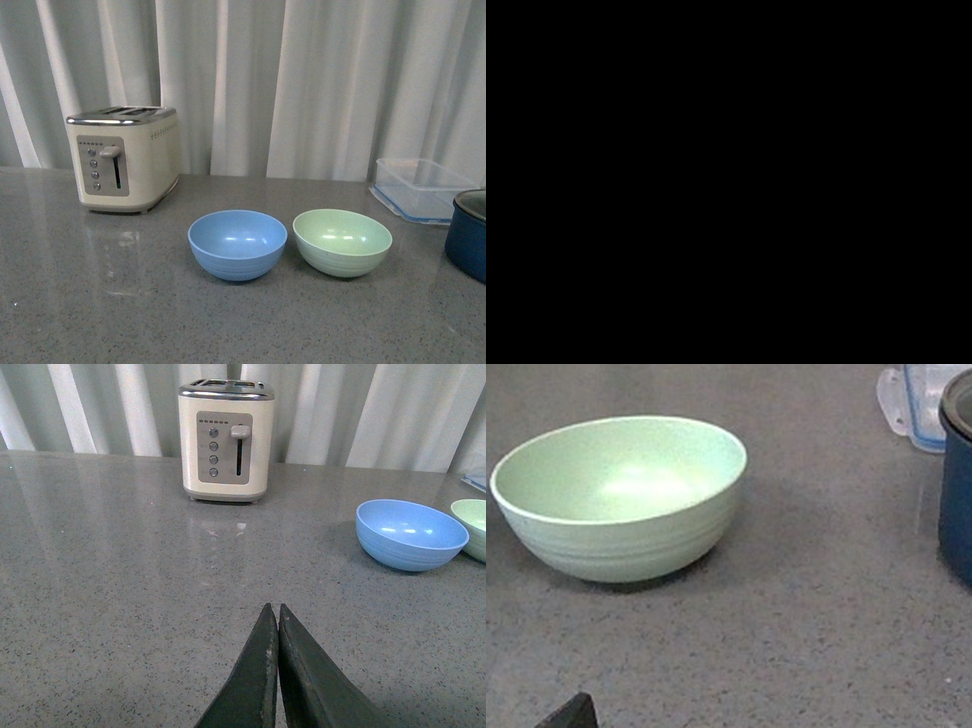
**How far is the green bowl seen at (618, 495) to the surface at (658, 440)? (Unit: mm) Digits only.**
42

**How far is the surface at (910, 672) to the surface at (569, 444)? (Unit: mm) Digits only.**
246

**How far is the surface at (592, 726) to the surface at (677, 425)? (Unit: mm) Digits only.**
379

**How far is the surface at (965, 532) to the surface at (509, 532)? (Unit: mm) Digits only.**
271

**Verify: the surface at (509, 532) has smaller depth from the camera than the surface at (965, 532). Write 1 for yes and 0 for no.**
0

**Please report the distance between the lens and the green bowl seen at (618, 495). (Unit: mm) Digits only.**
476

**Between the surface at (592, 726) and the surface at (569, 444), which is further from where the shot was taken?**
surface at (569, 444)

